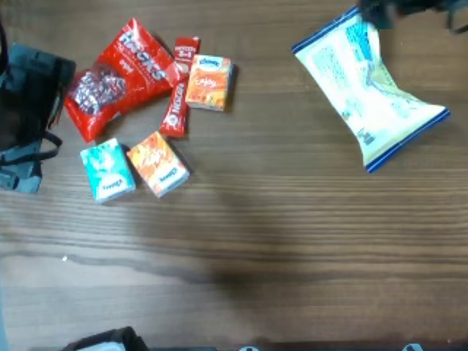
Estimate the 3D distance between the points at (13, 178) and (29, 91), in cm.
9.1
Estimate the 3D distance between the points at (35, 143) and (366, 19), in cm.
36.1
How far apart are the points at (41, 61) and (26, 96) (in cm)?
4.9
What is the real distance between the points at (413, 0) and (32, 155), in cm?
39.8
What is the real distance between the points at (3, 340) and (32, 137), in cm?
23.3
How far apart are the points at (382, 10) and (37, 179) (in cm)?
38.6
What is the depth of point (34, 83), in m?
0.635
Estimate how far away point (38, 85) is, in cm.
63.6
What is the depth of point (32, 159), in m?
0.638
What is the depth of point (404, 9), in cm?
65.3
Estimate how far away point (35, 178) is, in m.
0.665
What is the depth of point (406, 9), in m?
0.653
